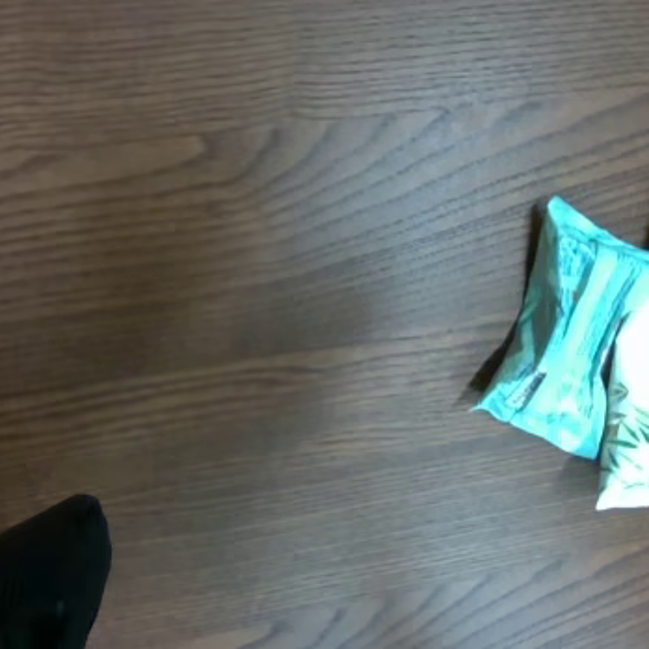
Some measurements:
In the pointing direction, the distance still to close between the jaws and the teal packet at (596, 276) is 23.1 centimetres.
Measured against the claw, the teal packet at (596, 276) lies right.
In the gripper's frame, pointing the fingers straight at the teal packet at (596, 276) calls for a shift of 9.7 centimetres right and 5.1 centimetres down.
